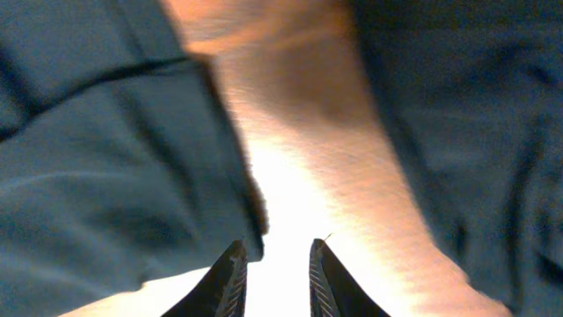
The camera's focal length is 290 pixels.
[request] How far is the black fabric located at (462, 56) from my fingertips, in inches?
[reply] 4.0
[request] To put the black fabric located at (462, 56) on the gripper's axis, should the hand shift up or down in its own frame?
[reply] up
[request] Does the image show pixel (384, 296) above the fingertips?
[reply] no
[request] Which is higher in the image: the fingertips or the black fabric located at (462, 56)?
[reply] the black fabric located at (462, 56)
